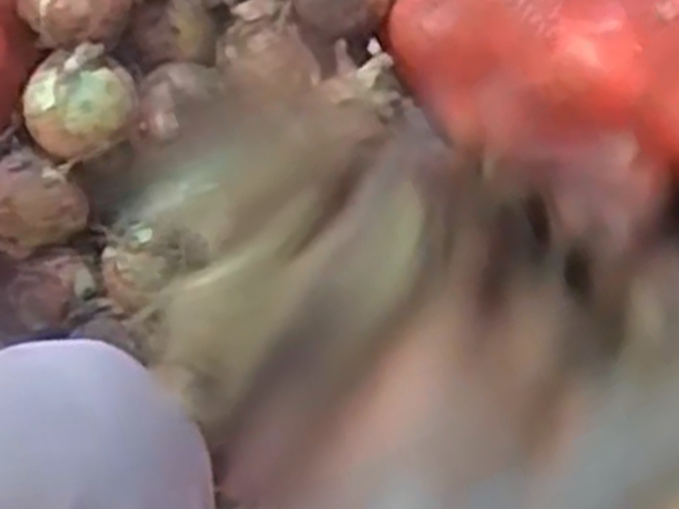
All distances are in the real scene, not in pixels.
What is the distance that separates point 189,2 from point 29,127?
186 mm

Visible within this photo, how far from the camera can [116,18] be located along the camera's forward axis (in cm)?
88.2

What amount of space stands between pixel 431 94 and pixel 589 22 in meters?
0.143

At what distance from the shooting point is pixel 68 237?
2.928 feet

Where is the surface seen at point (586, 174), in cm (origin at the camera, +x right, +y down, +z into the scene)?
(19.3, -6.3, 88.5)

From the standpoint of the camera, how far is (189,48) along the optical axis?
3.260 feet

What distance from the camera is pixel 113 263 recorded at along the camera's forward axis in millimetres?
875

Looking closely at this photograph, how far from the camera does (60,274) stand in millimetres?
895

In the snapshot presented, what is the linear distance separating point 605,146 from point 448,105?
0.126 m

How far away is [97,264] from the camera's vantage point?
89.5 cm

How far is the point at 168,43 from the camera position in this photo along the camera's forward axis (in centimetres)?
96.6

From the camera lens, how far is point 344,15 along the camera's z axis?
910 mm

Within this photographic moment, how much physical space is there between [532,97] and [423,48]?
0.095m

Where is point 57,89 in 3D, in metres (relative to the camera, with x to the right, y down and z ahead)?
(-0.224, -0.131, 0.871)

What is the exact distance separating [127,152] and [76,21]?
0.380 feet

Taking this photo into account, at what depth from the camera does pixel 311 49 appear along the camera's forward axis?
939 mm

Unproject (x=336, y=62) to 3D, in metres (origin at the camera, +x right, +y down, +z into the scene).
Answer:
(-0.003, -0.157, 0.911)

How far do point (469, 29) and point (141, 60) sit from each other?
0.294 m
